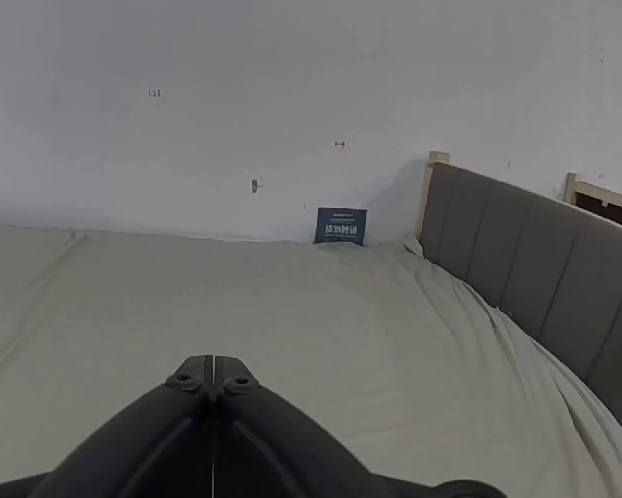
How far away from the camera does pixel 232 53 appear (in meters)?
1.013

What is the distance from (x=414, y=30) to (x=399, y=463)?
48.70 inches

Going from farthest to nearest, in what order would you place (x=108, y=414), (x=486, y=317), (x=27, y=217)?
1. (x=27, y=217)
2. (x=486, y=317)
3. (x=108, y=414)

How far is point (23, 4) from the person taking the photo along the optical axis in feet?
2.505

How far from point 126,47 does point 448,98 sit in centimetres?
111.8

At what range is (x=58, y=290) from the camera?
0.674m

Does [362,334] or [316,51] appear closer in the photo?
[362,334]

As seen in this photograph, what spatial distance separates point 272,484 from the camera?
69 mm

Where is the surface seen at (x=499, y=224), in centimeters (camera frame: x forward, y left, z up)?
(85.7, -47.0, 4.6)

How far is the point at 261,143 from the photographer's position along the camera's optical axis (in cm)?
113.5

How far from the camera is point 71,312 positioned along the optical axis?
0.618 meters

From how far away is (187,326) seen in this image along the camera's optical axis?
677mm

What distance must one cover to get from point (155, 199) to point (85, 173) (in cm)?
25.7

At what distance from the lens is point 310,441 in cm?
7.4

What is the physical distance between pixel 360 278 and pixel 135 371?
631 millimetres

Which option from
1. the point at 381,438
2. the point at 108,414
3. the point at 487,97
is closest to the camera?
the point at 108,414

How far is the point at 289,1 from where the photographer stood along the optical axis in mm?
992

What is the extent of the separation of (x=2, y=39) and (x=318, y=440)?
1.444 meters

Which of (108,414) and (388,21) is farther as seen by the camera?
(388,21)

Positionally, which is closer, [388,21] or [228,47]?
[228,47]

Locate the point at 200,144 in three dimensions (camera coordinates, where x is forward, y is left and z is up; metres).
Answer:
(1.089, 0.343, 0.329)

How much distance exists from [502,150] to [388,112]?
0.543 meters

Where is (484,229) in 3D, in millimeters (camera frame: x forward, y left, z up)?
(915, -456, 39)
